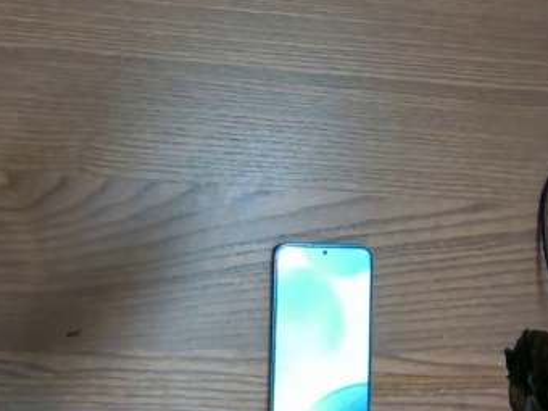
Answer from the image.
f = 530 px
What advance is still needed to bring the fingertips level with the phone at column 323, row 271? Round it. Say it as you would aloud.
Answer:
Twenty-four centimetres.
Sideways, where's the phone compared to the fingertips? Round it. Say it as you would aloud.
Answer:
Right seven centimetres.
